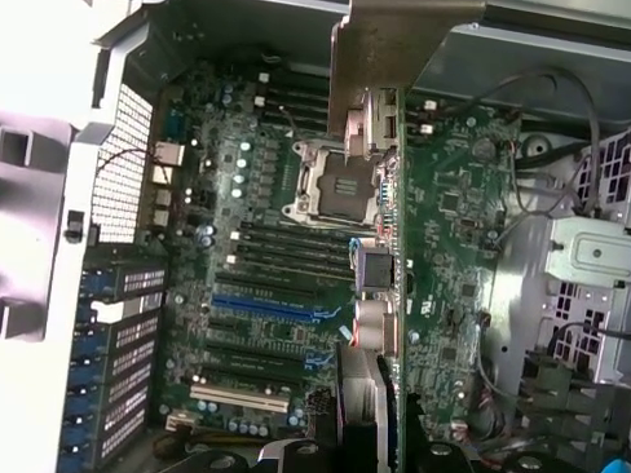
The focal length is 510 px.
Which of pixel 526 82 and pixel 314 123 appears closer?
pixel 526 82

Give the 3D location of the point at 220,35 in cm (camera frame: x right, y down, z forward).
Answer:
(-7.2, -15.3, 39.8)

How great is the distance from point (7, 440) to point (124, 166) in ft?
0.991

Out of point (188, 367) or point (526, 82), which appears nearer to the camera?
point (526, 82)

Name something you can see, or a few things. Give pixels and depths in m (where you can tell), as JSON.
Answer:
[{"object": "green motherboard", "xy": [246, 233], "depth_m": 0.450}, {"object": "gpu", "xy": [391, 272]}]

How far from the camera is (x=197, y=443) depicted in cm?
41.9

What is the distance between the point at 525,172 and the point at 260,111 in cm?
24.3

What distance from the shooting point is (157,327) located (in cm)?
44.7

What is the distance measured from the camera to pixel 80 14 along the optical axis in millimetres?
483

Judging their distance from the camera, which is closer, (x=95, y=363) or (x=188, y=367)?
(x=95, y=363)

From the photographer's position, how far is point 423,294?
0.447 meters

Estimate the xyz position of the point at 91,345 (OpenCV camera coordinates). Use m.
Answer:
(-0.150, 0.073, 0.340)

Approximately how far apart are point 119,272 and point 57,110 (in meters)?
0.220

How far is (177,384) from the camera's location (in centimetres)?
45.4

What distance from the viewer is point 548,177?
1.505 ft

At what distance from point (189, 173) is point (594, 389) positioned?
37.1cm

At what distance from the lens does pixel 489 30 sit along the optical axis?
30.4 centimetres

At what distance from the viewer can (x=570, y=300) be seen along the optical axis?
424mm
